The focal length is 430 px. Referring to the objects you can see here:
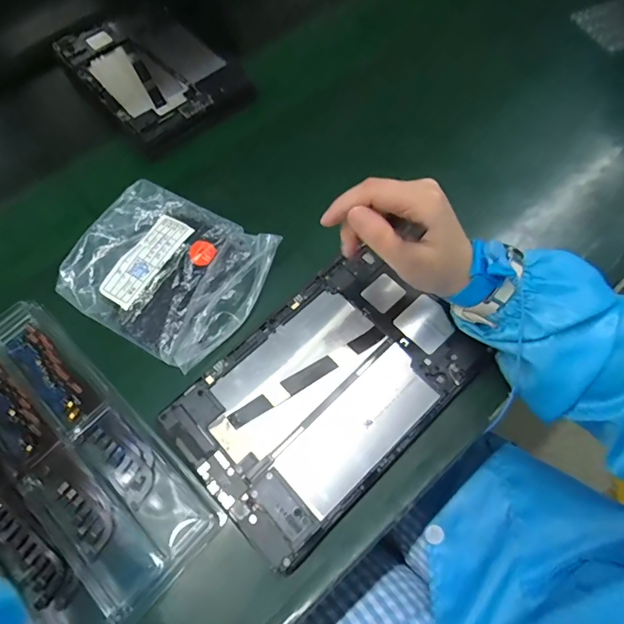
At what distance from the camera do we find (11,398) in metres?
0.363

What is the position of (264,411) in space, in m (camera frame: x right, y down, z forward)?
(-0.037, 0.078, 0.336)

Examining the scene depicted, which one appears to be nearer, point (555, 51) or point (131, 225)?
point (131, 225)

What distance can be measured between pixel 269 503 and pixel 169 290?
0.665ft

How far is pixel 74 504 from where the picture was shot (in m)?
0.323

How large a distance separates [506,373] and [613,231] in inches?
6.88

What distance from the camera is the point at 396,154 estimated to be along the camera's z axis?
0.932 metres

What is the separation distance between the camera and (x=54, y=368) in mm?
372

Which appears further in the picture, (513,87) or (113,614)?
(513,87)

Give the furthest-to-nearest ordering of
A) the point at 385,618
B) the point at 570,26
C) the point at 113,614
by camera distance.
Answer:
the point at 570,26, the point at 385,618, the point at 113,614

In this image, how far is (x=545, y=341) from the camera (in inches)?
11.81

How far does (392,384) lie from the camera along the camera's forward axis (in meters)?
0.341

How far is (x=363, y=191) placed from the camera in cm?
26.7

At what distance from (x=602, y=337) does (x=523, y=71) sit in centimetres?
45.8

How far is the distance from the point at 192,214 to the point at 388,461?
0.960 feet

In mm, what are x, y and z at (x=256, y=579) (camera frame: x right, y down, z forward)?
(-39, 188, 302)

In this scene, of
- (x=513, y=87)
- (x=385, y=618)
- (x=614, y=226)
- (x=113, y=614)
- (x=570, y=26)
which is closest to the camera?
(x=113, y=614)

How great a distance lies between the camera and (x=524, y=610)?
0.376 m

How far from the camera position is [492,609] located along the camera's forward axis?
382mm

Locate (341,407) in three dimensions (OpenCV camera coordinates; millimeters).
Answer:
(23, 74, 333)

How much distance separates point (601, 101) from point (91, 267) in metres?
0.632

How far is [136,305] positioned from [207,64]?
0.989ft

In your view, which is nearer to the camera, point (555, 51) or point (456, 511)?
point (456, 511)
